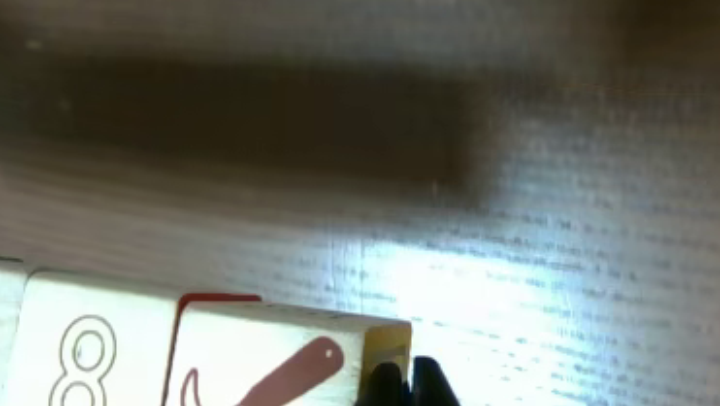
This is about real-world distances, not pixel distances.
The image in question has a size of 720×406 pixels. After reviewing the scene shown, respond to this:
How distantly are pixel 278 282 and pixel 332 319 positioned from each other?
0.069m

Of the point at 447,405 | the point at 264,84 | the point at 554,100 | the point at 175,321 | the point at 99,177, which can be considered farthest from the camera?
the point at 99,177

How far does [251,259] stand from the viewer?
169 millimetres

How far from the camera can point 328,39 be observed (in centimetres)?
14.3

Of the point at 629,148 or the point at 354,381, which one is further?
the point at 629,148

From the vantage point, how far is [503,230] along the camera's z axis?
0.467 feet

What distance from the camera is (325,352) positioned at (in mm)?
98

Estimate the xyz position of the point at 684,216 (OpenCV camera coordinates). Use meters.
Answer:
(0.067, 0.003, 0.127)

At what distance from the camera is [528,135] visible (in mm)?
134

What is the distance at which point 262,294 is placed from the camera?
17.2 centimetres

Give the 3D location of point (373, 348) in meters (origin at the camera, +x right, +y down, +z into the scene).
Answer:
(0.002, 0.023, 0.099)

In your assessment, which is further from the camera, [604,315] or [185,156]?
[185,156]

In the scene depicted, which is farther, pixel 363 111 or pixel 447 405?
pixel 363 111

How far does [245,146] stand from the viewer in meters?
0.159

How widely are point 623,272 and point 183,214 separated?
0.112 m

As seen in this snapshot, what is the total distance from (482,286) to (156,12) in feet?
0.341

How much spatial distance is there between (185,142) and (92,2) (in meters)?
0.043

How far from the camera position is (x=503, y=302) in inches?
5.82

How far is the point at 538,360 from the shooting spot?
5.88 inches

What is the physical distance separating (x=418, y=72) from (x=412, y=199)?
0.029 m

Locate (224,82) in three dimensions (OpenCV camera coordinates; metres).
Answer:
(-0.033, -0.030, 0.156)

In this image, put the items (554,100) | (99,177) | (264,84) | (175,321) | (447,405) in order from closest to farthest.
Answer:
(447,405) → (175,321) → (554,100) → (264,84) → (99,177)

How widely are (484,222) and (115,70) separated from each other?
10.3 centimetres
